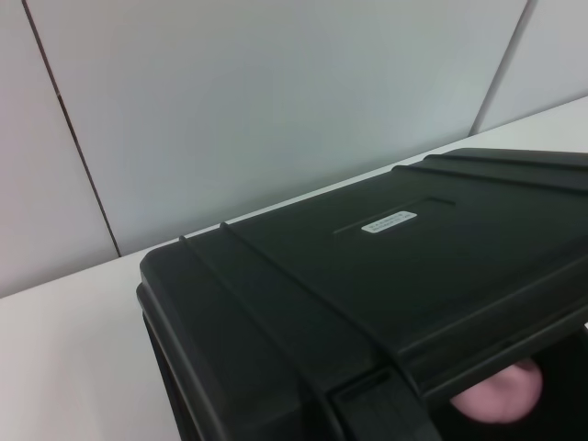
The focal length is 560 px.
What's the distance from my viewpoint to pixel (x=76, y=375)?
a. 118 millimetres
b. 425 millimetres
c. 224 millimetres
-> b
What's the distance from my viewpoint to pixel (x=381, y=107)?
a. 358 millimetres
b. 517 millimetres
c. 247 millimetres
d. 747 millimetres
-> b
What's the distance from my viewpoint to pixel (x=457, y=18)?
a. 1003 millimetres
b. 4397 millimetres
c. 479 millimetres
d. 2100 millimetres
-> c
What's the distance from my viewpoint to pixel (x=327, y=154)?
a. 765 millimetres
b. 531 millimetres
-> b
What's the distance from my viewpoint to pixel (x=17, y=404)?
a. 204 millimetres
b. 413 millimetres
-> b
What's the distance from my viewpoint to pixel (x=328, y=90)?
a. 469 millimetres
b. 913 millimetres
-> a
